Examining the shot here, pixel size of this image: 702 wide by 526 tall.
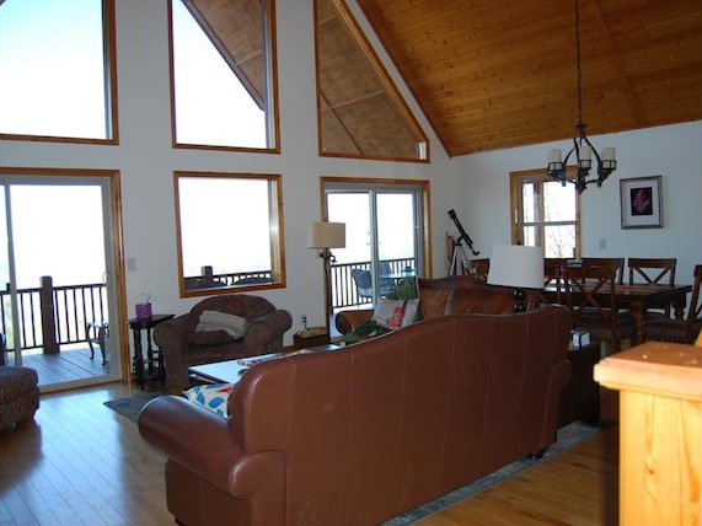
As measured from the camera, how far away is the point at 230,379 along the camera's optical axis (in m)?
4.19

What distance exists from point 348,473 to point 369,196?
6.08m

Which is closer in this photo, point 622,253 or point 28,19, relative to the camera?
point 28,19

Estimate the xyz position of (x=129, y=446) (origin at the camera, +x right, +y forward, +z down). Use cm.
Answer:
(-147, 419, 122)

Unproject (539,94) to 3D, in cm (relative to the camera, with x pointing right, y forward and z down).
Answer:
(221, 730, -198)

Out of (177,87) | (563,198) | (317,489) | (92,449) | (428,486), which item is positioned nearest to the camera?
(317,489)

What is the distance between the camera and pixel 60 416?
16.5 feet

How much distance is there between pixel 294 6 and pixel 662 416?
24.0 feet

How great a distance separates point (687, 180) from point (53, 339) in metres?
7.22

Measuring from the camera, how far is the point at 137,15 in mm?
6237

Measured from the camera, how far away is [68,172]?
582 centimetres

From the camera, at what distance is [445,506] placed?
3066 millimetres

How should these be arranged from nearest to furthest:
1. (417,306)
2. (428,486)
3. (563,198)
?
1. (428,486)
2. (417,306)
3. (563,198)

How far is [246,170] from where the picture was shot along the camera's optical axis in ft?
22.9

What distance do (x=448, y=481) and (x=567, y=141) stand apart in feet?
19.6

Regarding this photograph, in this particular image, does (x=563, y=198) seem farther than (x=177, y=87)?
Yes

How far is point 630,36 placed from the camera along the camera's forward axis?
6.10m

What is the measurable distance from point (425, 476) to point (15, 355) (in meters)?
4.52

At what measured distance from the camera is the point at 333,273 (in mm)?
8234

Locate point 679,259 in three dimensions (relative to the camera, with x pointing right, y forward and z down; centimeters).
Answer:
(365, 687, -3)

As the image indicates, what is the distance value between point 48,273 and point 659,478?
6113 millimetres

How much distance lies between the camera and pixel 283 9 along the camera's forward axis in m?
7.25

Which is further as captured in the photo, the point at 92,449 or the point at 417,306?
the point at 417,306
